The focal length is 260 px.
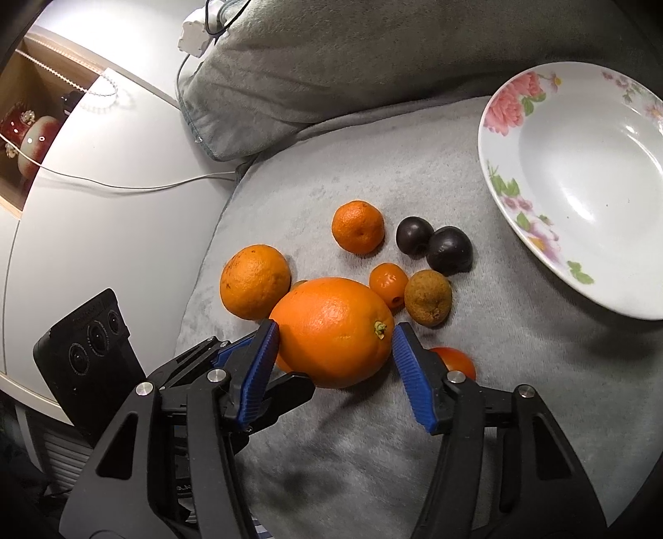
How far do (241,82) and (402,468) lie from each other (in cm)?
39.9

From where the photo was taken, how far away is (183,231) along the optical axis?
396 millimetres

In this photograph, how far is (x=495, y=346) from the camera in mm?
104

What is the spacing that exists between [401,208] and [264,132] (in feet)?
0.894

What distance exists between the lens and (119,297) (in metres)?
0.315

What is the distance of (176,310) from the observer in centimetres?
39.1

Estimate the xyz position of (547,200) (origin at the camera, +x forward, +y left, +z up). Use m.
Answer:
(0.100, -0.117, 0.033)

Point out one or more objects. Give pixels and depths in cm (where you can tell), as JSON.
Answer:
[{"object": "white plug block", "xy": [194, 35]}, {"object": "floral plate", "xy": [509, 174], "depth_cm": 10.8}, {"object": "thin cable", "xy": [124, 188]}]

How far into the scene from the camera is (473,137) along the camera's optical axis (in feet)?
0.509

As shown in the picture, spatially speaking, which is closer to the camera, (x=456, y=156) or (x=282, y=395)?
(x=282, y=395)

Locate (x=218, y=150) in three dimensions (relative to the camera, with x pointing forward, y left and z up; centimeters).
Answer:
(36.1, 18.9, 18.2)

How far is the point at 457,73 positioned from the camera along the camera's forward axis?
154 mm

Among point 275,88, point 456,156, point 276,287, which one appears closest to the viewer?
point 456,156

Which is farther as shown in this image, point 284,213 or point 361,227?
point 284,213

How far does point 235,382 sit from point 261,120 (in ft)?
1.185

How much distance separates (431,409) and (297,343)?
0.228ft

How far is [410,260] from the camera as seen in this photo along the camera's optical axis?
6.27 inches

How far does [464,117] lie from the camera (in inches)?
6.53
